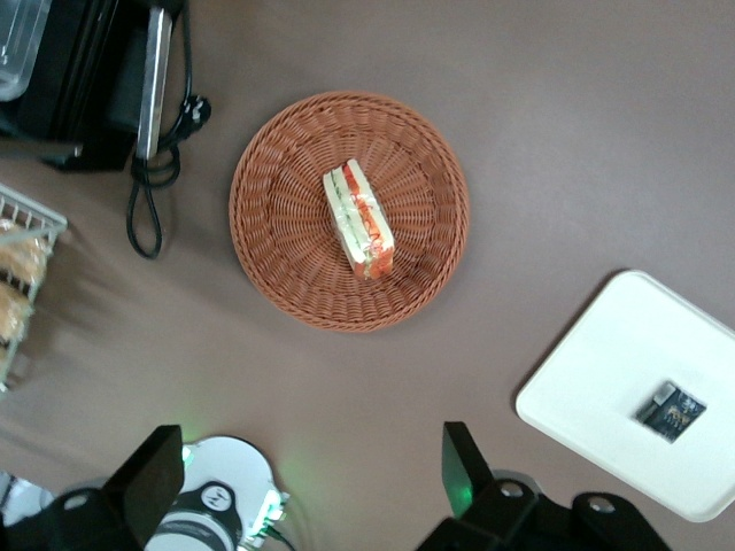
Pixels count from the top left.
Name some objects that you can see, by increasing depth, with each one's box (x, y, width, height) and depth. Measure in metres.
- black appliance: [0, 0, 183, 171]; 0.454 m
- wrapped sandwich: [323, 160, 71, 120]; 0.485 m
- round wicker basket: [230, 92, 239, 240]; 0.595 m
- wrapped bread: [0, 219, 51, 66]; 0.604 m
- wrapped bread: [0, 284, 32, 58]; 0.609 m
- white wire basket: [0, 184, 68, 213]; 0.613 m
- white tray: [517, 271, 218, 251]; 0.621 m
- small dark packet: [635, 381, 71, 62]; 0.635 m

